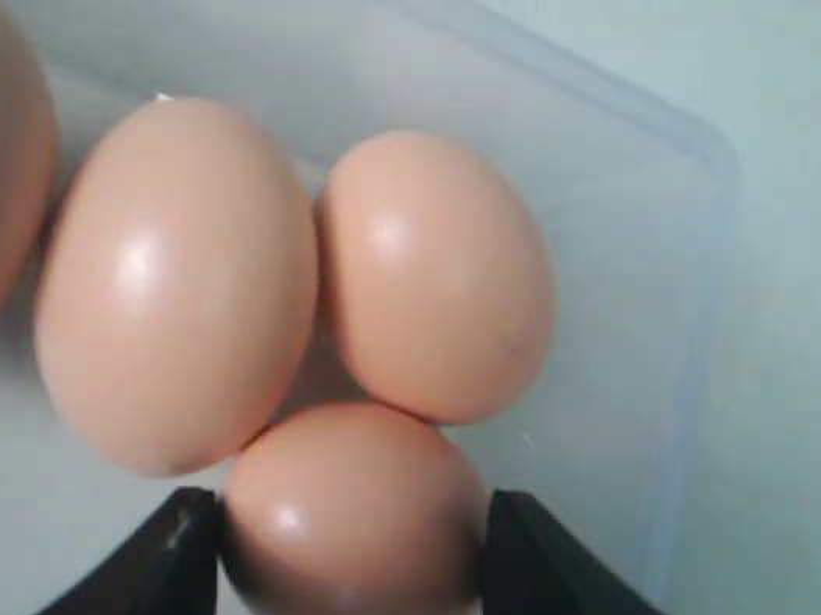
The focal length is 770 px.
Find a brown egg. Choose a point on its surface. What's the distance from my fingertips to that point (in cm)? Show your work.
Where the fingertips would meet: pixel (355, 545), depth ≈ 12.0 cm
Brown egg: pixel (355, 506), depth ≈ 10.7 cm
Ahead = object depth − fingertip depth = 10.7 − 12.0 = -1.3 cm
Right of the fingertips ≈ 0.0 cm
Down from the fingertips ≈ -0.9 cm
Total distance = √(ahead² + right² + down²) = √((-1.3)² + 0.0² + (-0.9)²) = 1.6 cm
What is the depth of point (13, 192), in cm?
9.1
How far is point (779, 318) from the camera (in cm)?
20.3
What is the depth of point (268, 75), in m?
0.151
